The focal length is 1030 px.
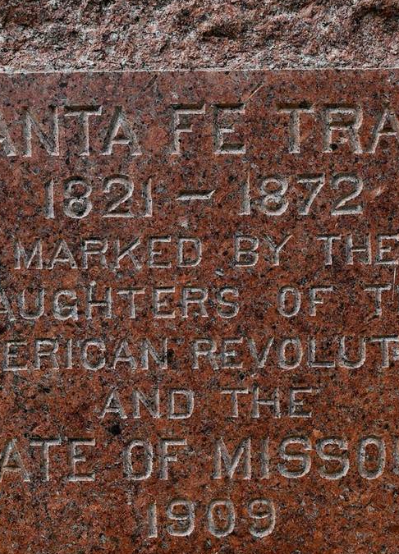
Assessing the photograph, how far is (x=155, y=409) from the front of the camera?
7.33ft

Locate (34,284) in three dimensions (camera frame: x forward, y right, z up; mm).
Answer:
(2248, -356, -18)

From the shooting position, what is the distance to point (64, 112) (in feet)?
7.48

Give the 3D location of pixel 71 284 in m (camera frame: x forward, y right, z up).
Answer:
(2.25, -0.28, -0.02)

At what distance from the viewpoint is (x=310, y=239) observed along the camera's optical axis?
226 cm

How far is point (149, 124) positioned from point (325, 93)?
1.27 feet

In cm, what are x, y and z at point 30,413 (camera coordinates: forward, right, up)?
(222, -37, -30)

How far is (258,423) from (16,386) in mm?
534

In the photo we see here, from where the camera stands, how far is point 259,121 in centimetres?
229

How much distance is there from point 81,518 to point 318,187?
2.90 feet

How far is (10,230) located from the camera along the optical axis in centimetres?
226

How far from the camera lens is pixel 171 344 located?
2244 millimetres

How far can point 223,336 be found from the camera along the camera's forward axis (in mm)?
2247

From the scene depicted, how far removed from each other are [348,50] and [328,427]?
2.67ft

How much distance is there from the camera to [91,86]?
7.47 ft

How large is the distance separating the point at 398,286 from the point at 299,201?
28 centimetres

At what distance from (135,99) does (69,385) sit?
632 millimetres

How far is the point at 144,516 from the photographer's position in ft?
7.24
